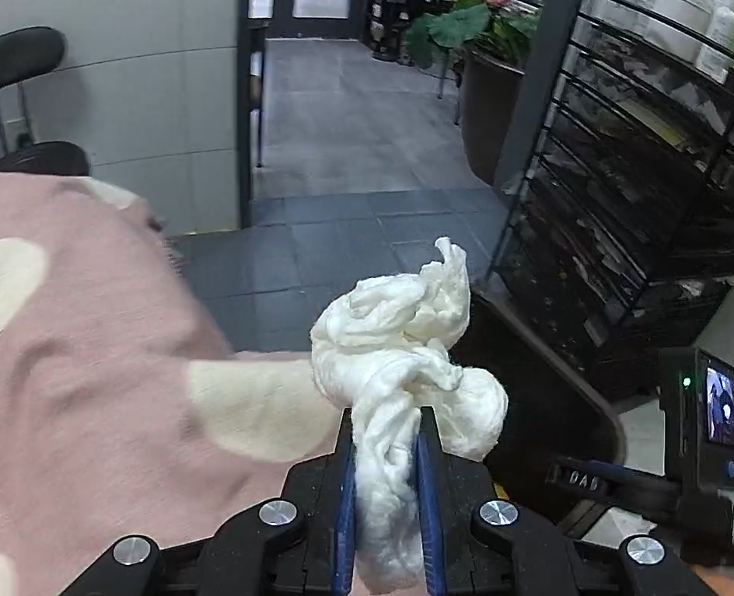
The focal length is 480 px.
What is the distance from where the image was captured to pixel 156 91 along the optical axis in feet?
3.526

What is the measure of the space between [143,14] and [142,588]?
124.4 centimetres

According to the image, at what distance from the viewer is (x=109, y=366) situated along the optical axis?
19.9 centimetres

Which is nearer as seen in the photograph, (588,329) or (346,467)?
(346,467)

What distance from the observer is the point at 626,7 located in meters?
0.739

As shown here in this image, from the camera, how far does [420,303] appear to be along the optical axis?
0.149 meters

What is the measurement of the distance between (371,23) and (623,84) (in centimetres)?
366.9

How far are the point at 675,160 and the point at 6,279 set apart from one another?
0.905m

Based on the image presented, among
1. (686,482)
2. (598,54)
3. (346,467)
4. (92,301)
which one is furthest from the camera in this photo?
(598,54)

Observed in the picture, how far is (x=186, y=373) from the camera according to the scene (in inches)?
7.56

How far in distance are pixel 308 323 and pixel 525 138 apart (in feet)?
3.131

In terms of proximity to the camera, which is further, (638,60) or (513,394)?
(638,60)

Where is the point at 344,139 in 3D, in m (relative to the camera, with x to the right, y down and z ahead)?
(-0.123, -0.813, 2.360)

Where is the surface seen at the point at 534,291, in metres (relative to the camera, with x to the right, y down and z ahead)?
(0.429, -0.016, 1.173)

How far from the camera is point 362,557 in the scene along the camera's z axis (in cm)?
10.8

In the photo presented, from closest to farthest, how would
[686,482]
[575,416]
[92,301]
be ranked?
[686,482] < [92,301] < [575,416]

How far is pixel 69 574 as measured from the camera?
5.41 inches

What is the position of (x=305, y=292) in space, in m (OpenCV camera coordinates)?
(-0.168, -0.015, 1.292)

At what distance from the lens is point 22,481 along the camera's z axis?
0.178 m

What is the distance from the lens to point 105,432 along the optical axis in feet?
0.582

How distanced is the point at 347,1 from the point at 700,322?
405.0 centimetres

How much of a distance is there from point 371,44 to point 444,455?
439.3 cm

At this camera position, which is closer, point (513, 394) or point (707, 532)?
point (707, 532)
